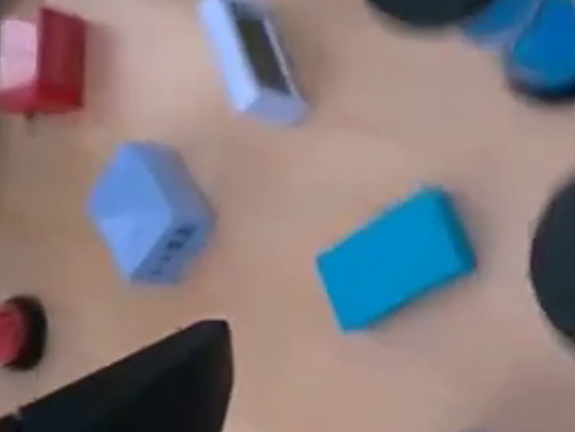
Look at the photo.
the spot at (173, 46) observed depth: 41.1 centimetres
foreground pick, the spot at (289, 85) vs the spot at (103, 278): the spot at (289, 85)
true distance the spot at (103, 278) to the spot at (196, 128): 10.4 centimetres
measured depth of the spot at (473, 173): 28.1 centimetres
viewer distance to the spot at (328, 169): 33.1 centimetres
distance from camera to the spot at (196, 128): 39.3 centimetres
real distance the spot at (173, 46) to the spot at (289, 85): 9.7 centimetres
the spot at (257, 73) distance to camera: 32.9 centimetres
